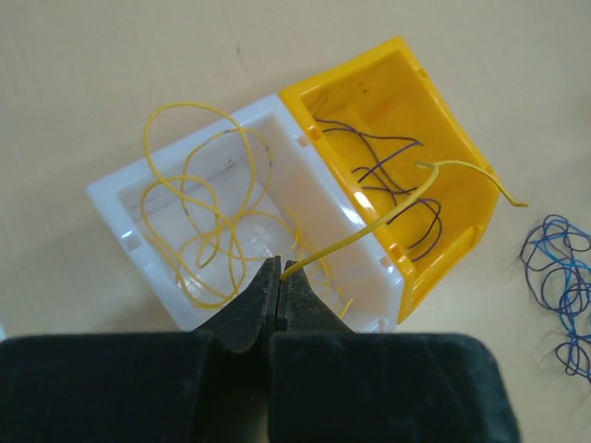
Prompt: I want the one farther from the camera, point [157, 227] or point [203, 53].
Response: point [203, 53]

Prompt: how far away is point [27, 348] from the camera in this shot
Measure in centimeters. A rough figure will do.
Response: around 3 centimetres

Prompt: closer to camera: point [223, 274] or point [164, 156]?
Response: point [164, 156]

Prompt: distance from camera to point [367, 53]? Measure in centimeters. A rough figure will do.
Response: around 25 centimetres

Prompt: how far point [367, 53] from point [223, 274]
Measure in centimeters. A rough figure will do.
Response: around 18 centimetres

Prompt: How far would I have to move to get from point [203, 53] to point [164, 156] in a straight line? Measure in centimeters. A rough figure will do.
Response: around 14 centimetres

Prompt: At what distance from the camera does point [96, 317] appear? Measure in centimeters. A rough figure will do.
Response: around 23 centimetres

